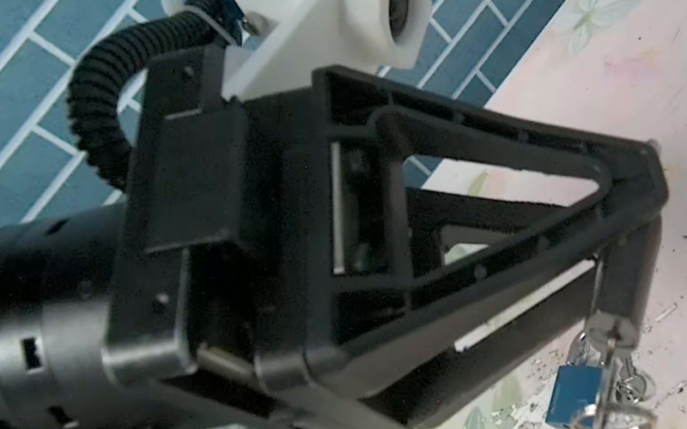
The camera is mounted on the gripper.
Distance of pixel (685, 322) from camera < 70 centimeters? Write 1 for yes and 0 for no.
1
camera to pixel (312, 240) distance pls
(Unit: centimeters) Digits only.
11.9
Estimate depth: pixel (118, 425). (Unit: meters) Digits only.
0.152
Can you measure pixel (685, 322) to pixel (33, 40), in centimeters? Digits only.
56.4
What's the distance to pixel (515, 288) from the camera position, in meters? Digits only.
0.116
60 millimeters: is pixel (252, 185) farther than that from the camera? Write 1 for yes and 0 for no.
1
